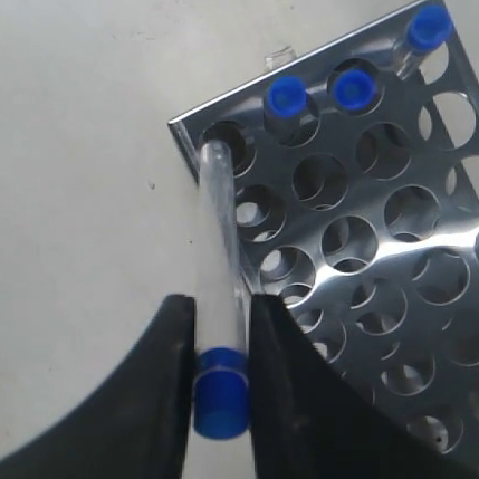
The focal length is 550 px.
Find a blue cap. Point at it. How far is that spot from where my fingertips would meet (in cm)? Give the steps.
Where the fingertips would meet: at (223, 334), depth: about 12.0 cm
Blue cap: at (432, 26), depth: about 16.7 cm
Forward = object depth - fingertip depth = 16.7 - 12.0 = 4.7 cm
Right of the fingertips: about 6.3 cm
Down from the fingertips: about -8.1 cm
Distance = sqrt(forward^2 + right^2 + down^2) = sqrt(4.7^2 + 6.3^2 + (-8.1)^2) = 11.3 cm
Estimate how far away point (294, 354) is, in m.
0.090
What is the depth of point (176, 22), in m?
0.280
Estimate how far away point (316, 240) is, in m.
0.203
